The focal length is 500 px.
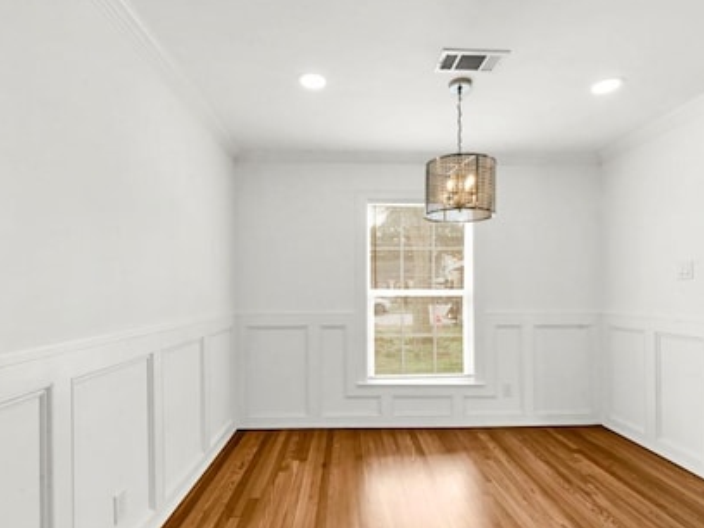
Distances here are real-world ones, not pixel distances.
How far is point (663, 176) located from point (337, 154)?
2.58 meters

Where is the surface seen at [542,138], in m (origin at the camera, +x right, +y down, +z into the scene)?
(1.57, -1.02, 4.13)

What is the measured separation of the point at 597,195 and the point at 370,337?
2.45m

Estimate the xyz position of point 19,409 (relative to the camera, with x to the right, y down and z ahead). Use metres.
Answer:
(-0.99, 0.44, 1.51)

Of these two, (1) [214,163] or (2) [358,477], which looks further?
(1) [214,163]

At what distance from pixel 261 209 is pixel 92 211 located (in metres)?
2.54

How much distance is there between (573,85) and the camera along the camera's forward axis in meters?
3.07

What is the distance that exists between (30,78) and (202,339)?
81.9 inches

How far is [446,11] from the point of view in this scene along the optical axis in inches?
88.8

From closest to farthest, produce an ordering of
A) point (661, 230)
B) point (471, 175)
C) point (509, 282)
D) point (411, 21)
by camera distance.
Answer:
point (411, 21) < point (471, 175) < point (661, 230) < point (509, 282)

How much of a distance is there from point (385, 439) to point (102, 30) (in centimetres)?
335

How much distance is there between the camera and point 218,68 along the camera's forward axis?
283 centimetres

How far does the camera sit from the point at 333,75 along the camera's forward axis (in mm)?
2921

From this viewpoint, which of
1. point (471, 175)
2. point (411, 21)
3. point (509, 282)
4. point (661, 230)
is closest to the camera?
point (411, 21)

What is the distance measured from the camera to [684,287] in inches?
134

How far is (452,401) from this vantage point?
4406 mm

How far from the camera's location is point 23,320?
1531 mm

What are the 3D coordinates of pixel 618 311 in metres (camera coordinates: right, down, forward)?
(2.28, 0.41, 4.21)

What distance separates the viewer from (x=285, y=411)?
4.40 meters

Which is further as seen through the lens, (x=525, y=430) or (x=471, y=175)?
(x=525, y=430)

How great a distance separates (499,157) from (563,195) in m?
0.69

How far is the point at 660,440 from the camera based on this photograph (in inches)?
141
